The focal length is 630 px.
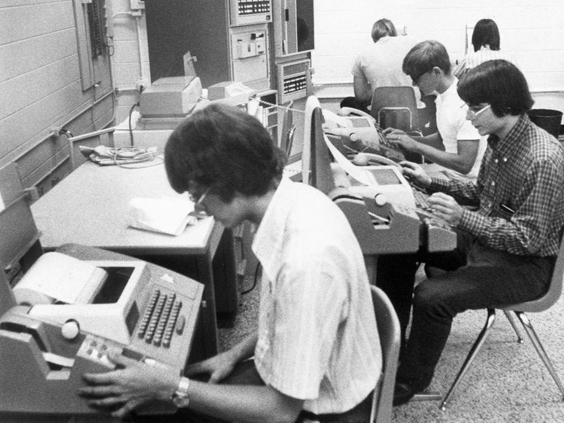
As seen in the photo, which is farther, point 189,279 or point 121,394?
point 189,279

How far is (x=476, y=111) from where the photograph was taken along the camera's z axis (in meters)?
2.11

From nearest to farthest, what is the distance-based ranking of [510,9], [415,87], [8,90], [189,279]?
[189,279] → [8,90] → [415,87] → [510,9]

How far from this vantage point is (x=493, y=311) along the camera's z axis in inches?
85.4

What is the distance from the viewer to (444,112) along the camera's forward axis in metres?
2.92

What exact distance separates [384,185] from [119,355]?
1257 mm

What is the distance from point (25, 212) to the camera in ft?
4.96

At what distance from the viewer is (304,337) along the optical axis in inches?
42.6

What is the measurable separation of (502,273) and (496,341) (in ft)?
2.41

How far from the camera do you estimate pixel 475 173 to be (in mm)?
2816

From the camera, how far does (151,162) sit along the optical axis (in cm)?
269

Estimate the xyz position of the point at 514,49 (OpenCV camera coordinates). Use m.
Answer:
(2.09, -1.46, 5.68)

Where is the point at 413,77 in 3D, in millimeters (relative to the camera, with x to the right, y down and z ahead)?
(637, -651, 3061)

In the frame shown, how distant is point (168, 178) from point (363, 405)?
0.61 m

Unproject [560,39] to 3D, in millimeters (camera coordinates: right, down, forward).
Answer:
(2494, -1538, 5652)

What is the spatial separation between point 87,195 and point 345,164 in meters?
0.94

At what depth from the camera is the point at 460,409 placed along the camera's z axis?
2217 mm

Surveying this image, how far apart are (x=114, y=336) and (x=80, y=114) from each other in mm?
2457

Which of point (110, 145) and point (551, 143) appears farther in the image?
point (110, 145)

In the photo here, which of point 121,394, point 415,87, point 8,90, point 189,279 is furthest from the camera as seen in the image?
point 415,87

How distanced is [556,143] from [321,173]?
753 millimetres

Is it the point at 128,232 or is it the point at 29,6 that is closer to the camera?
the point at 128,232

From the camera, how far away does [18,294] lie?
1300 millimetres
